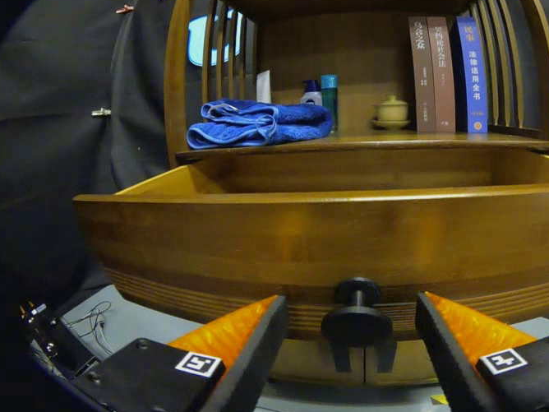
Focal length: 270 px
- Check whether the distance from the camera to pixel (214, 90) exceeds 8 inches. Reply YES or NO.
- YES.
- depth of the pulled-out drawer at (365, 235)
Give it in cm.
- Maybe 14.5 centimeters.
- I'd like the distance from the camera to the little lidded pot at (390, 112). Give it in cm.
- Maybe 47.3 centimeters.
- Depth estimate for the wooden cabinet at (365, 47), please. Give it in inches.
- Roughly 20.2 inches from the viewpoint.
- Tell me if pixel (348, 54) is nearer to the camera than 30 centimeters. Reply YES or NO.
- NO.
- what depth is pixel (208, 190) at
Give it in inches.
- Roughly 16.4 inches.
